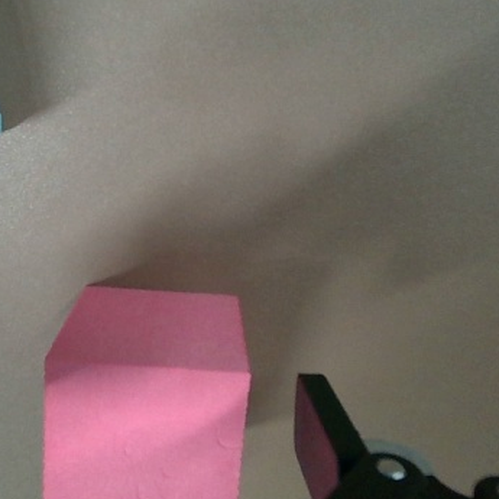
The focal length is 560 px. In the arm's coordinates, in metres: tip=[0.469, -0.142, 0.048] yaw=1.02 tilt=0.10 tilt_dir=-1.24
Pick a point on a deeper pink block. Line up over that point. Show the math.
Deeper pink block: pixel (148, 368)
Going straight down, the gripper lands at: (131, 401)
Gap right in the picture ≈ 0.006 m
Gap up in the picture ≈ 0.012 m
Picture right, in the arm's axes = (cos(yaw), sin(yaw)) = (cos(1.02), sin(1.02)) = (0.523, 0.852)
Picture up, in the arm's axes = (-sin(yaw), cos(yaw)) = (-0.852, 0.523)
Move = gap right × picture right + gap up × picture up = 0.006 × (0.523, 0.852) + 0.012 × (-0.852, 0.523) = (-0.007, 0.011) m
Target = tip + move = (0.469, -0.142) + (-0.007, 0.011) = (0.462, -0.131) m
Length of the move = √((-0.007)² + 0.011²) = 0.013 m
Lined up to begin with (within 0.02 m)? 0.013 < 0.02, so yes
